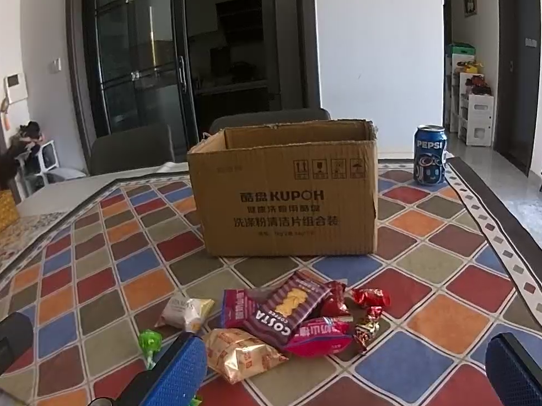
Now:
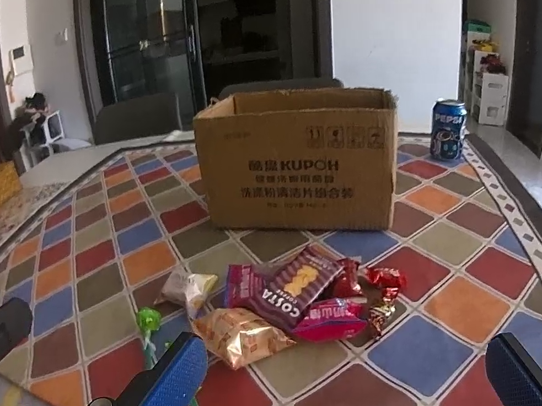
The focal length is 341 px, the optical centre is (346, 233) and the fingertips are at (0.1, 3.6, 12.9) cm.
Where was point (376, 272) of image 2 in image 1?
[361, 293]
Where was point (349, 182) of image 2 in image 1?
[334, 210]
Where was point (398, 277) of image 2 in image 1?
[382, 297]
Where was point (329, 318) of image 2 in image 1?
[317, 334]
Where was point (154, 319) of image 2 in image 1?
[156, 341]
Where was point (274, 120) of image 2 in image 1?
[263, 154]
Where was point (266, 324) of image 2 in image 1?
[259, 342]
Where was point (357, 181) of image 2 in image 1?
[341, 209]
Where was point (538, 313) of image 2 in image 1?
[517, 324]
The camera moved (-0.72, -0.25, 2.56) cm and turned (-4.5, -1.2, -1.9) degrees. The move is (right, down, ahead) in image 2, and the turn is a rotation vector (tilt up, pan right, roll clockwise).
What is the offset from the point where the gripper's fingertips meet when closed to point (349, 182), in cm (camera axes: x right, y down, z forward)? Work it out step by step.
In image 1: (334, 210)
Lens distortion: small
Corrected for the turn = (334, 210) rotated by (4.5, 1.2, 1.9) degrees = (342, 183)
Parallax in x = 342 − 349 = -7 px, too small to triangulate
Depth ≈ 37.1 cm
Right of the camera = (x − centre x) × depth / focal length = (349 − 346) × 37.1 / 341 = 0.3 cm
Down from the camera = (y − centre y) × depth / focal length = (182 − 233) × 37.1 / 341 = -5.5 cm
Offset = (right, down, depth) − fingertips = (0.3, -5.5, 37.1) − (0.1, 3.6, 12.9) = (0.2, -9.1, 24.2) cm
Between the fingers? no
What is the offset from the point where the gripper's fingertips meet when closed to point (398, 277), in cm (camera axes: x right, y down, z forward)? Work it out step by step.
In image 1: (382, 297)
Lens distortion: small
Corrected for the turn = (382, 297) rotated by (4.5, 1.2, 1.9) degrees = (387, 271)
Parallax in x = 387 − 398 = -11 px
Pixels from centre = 387 − 346 = 41 px
Depth = (focal length × move right − pixels from centre × move ahead) / parallax = (341 × (-0.72) − 41 × 2.56) / (-11) = (-245.52 − 104.96) / (-11) = -350.48 / (-11) = 31.9 cm
Right of the camera ≈ 5.0 cm
Down from the camera ≈ 4.2 cm
Offset = (right, down, depth) − fingertips = (5.0, 4.2, 31.9) − (0.1, 3.6, 12.9) = (4.9, 0.6, 19.0) cm
Between the fingers? no
